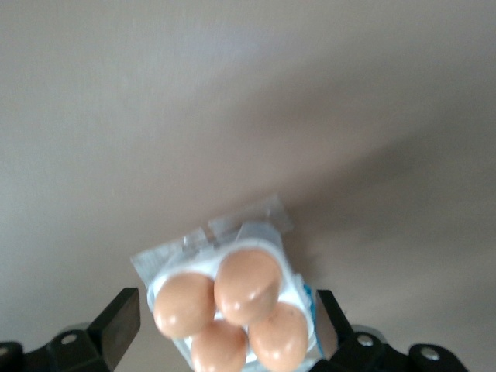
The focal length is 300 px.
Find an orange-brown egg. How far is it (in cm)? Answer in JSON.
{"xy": [184, 302], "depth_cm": 18.3}
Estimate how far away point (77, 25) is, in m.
0.188
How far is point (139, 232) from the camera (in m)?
0.230
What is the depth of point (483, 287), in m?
0.226
